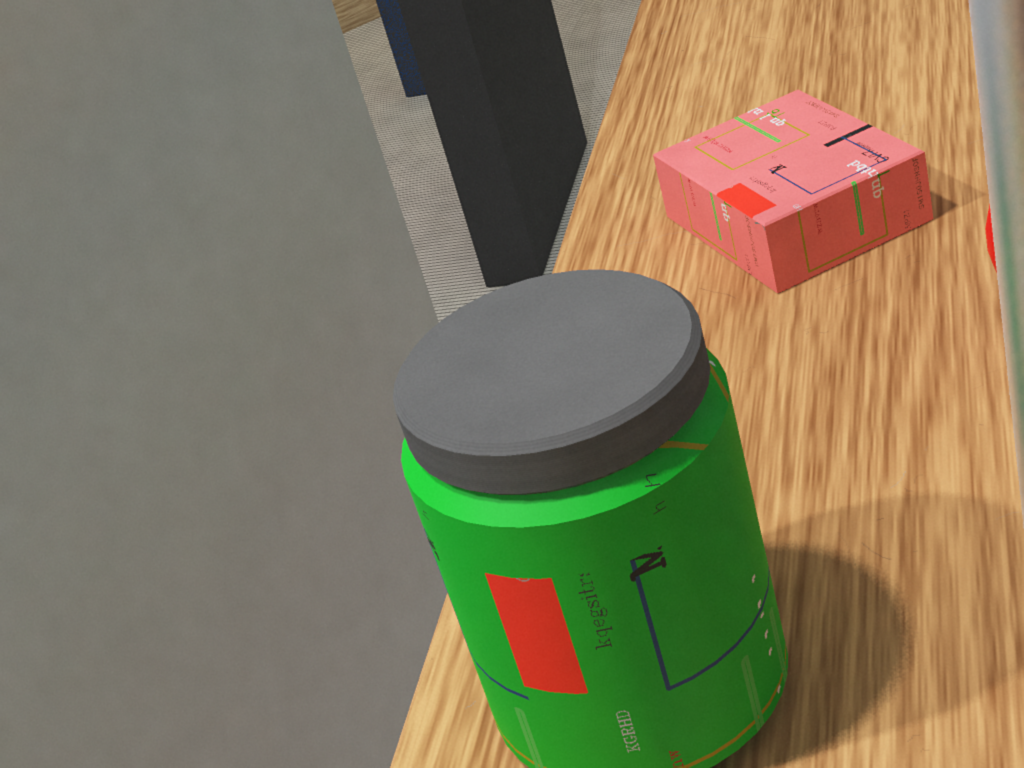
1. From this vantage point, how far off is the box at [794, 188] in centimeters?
Roughly 59.1 cm
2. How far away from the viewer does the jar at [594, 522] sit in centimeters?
Roughly 35.8 cm
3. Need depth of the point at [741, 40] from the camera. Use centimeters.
Roughly 79.2 cm
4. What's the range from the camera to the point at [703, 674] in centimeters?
Roughly 39.0 cm
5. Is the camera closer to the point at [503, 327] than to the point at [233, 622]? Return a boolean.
True
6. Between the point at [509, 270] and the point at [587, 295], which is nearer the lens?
The point at [587, 295]
